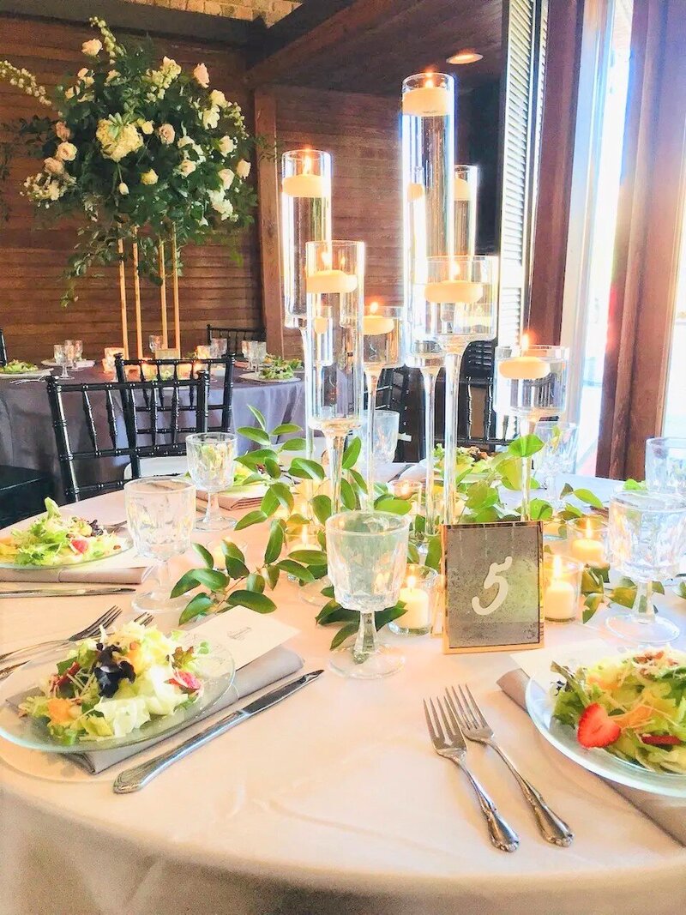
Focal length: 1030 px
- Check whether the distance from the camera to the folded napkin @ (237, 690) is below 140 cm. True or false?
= true
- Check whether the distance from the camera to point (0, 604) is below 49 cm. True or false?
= false
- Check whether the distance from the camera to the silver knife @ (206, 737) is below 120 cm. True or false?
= true
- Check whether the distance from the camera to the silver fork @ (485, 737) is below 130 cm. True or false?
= true
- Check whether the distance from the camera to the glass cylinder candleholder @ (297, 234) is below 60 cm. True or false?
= false
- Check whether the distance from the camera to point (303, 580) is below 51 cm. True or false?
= false
